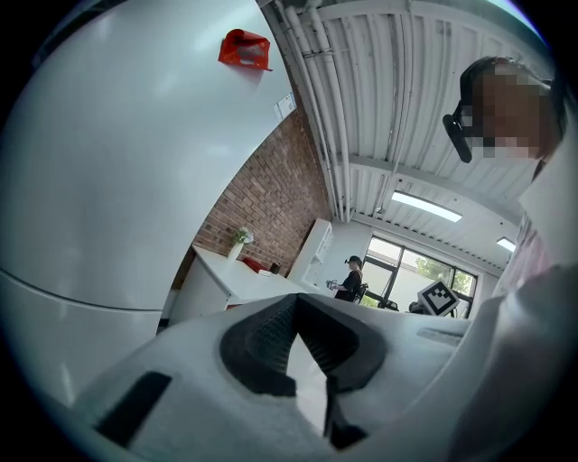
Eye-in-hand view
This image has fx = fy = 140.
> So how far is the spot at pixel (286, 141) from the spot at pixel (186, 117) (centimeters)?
133.7cm
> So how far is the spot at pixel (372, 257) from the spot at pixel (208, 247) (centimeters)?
384.8cm
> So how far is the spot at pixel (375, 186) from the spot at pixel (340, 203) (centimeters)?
81.6cm
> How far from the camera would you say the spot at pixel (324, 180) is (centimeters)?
247.5cm
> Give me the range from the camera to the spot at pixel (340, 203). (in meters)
2.889m
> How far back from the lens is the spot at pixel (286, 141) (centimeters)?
132.6cm
